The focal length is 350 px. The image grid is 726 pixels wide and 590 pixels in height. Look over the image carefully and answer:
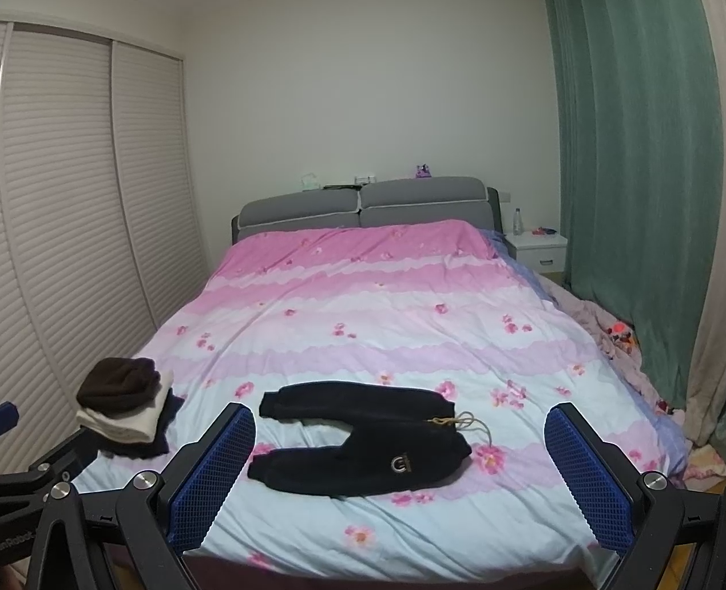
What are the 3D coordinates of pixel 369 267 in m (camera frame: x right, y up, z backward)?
(0.031, 0.136, -1.748)

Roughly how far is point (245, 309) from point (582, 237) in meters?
2.083

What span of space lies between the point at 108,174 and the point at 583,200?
117.79 inches

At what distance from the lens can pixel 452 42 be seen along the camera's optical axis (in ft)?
6.730

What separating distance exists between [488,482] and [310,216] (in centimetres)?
210.1

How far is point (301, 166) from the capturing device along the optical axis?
2559mm

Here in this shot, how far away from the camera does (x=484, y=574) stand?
0.478m

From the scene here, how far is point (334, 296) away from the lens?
149.2cm

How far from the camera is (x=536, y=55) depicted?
1.968 metres

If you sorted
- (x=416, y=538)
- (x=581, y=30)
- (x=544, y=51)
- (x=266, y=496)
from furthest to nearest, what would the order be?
(x=544, y=51) > (x=581, y=30) > (x=266, y=496) > (x=416, y=538)

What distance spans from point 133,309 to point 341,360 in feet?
5.326

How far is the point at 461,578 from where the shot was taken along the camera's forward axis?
483 mm

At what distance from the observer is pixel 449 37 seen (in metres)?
2.037

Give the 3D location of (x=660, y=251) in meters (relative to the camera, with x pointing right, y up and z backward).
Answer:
(1.461, 0.226, -1.277)

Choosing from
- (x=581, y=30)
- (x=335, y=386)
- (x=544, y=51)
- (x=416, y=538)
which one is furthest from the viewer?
(x=544, y=51)

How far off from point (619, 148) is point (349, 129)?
185.0 cm

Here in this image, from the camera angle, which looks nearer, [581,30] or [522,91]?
[581,30]

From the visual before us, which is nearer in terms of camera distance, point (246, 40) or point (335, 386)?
point (335, 386)

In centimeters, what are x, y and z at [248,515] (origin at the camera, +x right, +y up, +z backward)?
(-25.7, -46.6, -61.8)

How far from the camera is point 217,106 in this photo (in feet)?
7.862

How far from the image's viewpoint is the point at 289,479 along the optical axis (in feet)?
2.320

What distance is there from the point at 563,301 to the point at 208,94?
3.086 m
